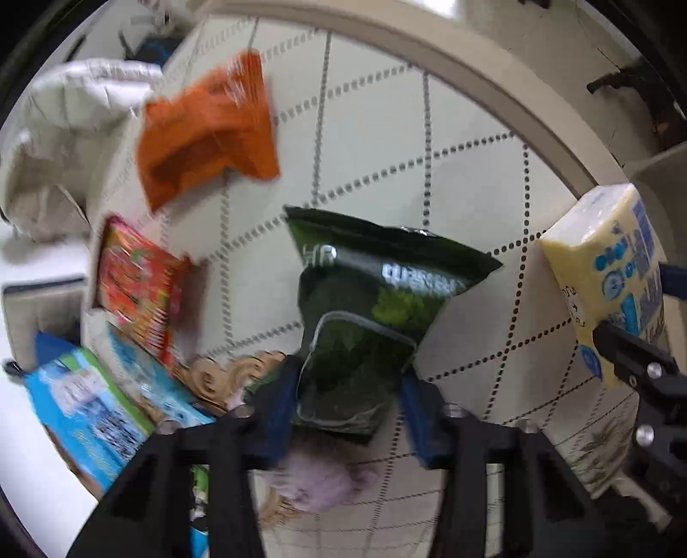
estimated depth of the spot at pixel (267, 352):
0.149m
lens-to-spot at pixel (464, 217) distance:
0.115m
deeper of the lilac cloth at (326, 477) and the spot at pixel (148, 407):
the spot at pixel (148, 407)
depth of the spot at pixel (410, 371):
0.101m
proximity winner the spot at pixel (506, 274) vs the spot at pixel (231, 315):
the spot at pixel (506, 274)
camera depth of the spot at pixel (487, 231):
0.114m
